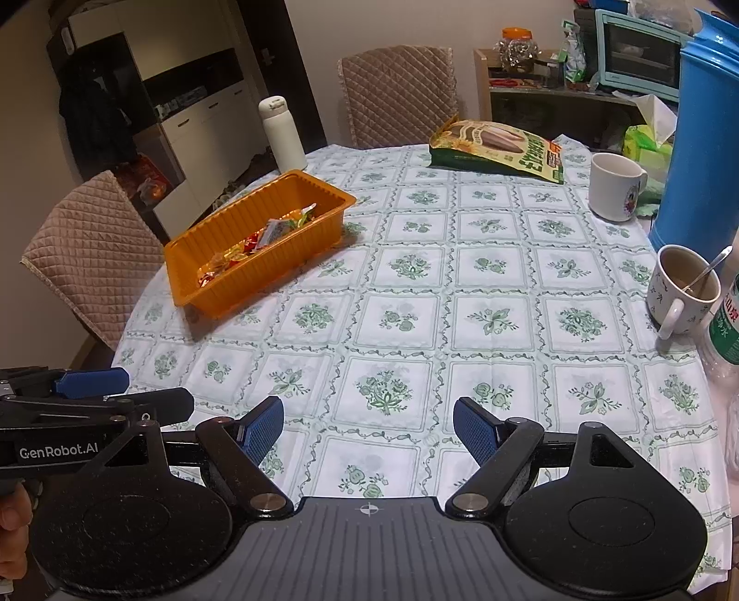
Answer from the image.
Could you estimate how far the surface at column 472, row 75 is from the camera?
[A] 111.5cm [B] 60.8cm [C] 33.1cm [D] 204.6cm
A
Could you estimate how far the surface at column 297, row 280 is from the camera?
[A] 31.3cm [B] 45.7cm [C] 66.8cm
B
Could you estimate how far the surface at column 178, row 88 is from the camera?
[A] 117.5cm [B] 191.0cm
B
Could you estimate how far the surface at column 362, row 373 is from the camera?
[A] 33.7cm [B] 22.0cm [C] 79.1cm [D] 51.6cm
A
Could you estimate how far the surface at column 487, row 393 is from the camera?
[A] 29.2cm [B] 48.4cm
A
